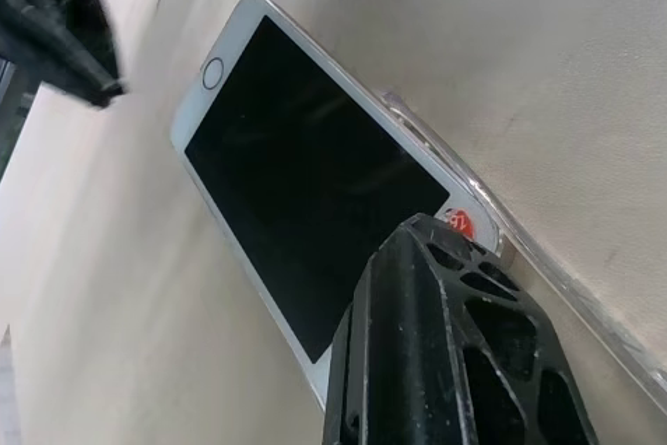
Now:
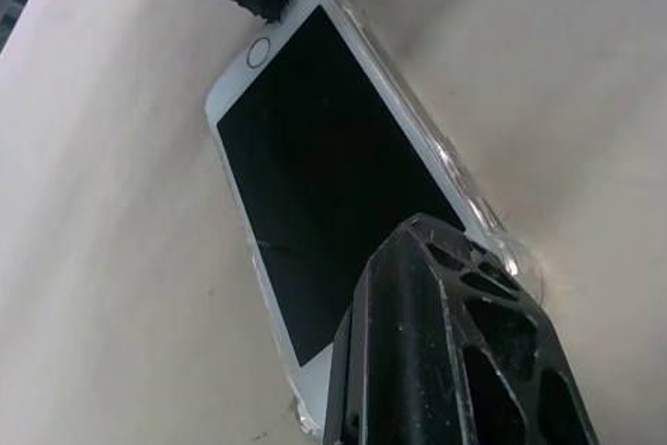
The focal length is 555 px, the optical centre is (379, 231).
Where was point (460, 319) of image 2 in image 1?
on the gripper
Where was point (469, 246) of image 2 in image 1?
on the gripper
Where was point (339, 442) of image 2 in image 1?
on the gripper
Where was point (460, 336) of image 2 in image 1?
on the gripper
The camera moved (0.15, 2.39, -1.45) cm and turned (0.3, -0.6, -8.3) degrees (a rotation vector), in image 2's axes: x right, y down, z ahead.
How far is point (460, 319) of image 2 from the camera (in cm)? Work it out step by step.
In image 1: it moves with the camera, so can't triangulate
Estimated depth ≈ 6.5 cm
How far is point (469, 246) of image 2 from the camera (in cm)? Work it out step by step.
In image 1: it moves with the camera, so can't triangulate
Estimated depth ≈ 8.8 cm
